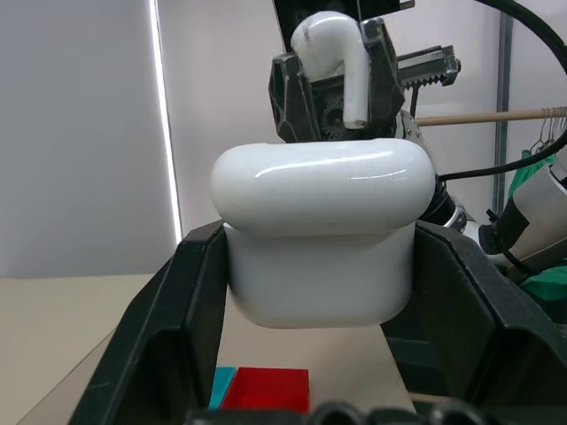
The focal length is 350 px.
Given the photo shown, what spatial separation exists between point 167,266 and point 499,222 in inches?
13.36

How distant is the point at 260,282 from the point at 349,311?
0.079 feet

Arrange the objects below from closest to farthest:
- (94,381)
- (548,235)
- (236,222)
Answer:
(94,381) → (236,222) → (548,235)

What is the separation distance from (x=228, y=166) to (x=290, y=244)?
0.025 meters

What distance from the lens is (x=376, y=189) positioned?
0.241 ft

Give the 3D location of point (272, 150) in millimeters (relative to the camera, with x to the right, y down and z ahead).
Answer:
(-3, -14, 78)

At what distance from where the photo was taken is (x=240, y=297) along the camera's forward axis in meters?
0.093

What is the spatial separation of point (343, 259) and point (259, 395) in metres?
0.302

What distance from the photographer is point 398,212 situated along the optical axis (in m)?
0.075

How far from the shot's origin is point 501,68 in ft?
3.331

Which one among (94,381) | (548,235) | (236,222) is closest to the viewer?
(94,381)

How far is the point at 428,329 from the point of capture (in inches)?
3.17

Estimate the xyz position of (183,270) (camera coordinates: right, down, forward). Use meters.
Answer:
(-0.021, 0.012, 0.072)

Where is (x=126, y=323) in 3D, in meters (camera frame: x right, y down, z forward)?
(-0.028, 0.020, 0.062)

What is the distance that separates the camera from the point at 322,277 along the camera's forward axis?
0.089 m

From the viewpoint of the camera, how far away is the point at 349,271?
8.8 cm

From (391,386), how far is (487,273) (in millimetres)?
323

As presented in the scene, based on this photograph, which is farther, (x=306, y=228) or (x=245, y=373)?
(x=245, y=373)

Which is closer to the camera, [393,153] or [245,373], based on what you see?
[393,153]

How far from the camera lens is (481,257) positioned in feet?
0.235

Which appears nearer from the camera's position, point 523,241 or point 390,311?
point 390,311

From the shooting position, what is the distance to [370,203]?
0.244 ft
